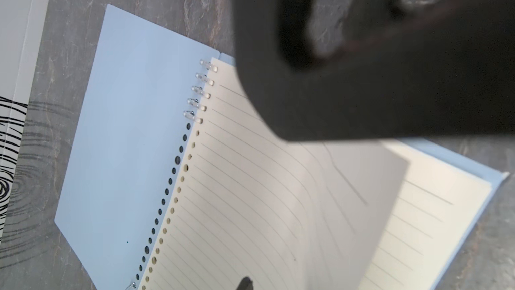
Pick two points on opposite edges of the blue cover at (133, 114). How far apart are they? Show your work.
True span ≈ 26.3 cm
Edges: (83, 264), (163, 28)
Span in pixels = √((163 − 83)² + (264 − 28)²) = 249 px
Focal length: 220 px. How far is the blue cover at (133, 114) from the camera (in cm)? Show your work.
Distance = focal length × true span ÷ span in pixels = 220 × 26.3 ÷ 249 = 23.2 cm
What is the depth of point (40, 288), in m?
0.31
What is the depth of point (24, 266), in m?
0.34
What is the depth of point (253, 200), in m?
0.16
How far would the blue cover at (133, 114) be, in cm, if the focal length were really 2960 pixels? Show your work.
Distance = focal length × true span ÷ span in pixels = 2960 × 26.3 ÷ 249 = 312.6 cm
